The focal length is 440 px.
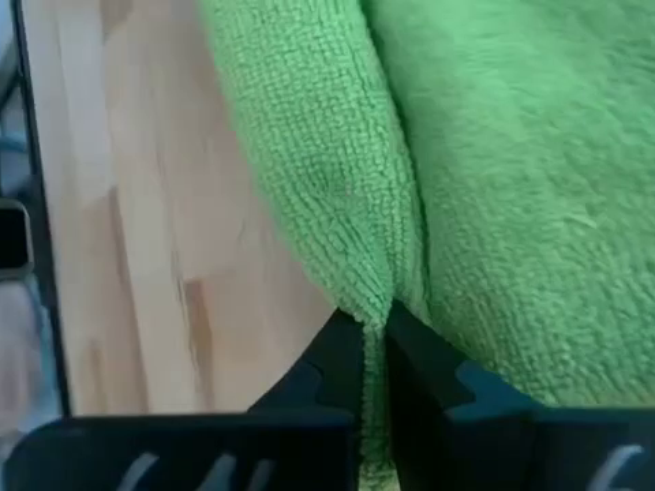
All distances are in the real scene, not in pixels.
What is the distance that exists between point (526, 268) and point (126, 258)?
0.183 meters

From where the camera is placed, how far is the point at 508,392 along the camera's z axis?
0.208 ft

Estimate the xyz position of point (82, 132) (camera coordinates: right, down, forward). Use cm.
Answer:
(-13.3, -6.1, 24.0)

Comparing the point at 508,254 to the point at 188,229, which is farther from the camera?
the point at 188,229

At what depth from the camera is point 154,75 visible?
19.0 centimetres

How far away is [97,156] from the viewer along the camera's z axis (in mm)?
229

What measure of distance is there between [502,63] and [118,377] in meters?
0.218

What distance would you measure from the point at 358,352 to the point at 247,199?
0.088m

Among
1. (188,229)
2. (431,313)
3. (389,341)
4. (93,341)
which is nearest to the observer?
(389,341)

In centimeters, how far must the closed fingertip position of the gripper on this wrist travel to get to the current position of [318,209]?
3.1

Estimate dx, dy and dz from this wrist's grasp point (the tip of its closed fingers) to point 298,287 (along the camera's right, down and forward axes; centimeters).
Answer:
(-2.0, -0.6, 2.9)

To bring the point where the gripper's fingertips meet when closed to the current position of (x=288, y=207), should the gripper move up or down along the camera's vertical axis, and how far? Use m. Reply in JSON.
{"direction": "up", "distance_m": 0.029}

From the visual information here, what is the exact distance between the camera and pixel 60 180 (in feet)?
0.864

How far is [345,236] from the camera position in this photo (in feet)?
0.345

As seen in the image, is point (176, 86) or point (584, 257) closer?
point (584, 257)

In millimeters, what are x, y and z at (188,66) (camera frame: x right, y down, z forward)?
(-54, -70, 173)

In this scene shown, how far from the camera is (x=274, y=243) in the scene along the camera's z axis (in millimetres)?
144

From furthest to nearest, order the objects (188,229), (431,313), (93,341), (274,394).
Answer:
1. (93,341)
2. (188,229)
3. (431,313)
4. (274,394)

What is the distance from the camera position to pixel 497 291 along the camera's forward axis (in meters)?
0.095

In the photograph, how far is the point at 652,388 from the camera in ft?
0.264

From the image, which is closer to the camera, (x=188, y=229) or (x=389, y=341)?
(x=389, y=341)

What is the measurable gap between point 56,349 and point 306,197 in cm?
24.7

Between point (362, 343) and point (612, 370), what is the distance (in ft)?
0.159

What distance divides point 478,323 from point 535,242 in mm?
22

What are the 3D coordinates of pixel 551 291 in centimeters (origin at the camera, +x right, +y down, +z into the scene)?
(4.6, 0.9, 9.0)

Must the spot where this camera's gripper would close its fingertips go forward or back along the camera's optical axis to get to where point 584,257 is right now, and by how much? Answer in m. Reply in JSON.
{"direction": "back", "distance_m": 0.022}

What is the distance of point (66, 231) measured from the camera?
0.260 metres
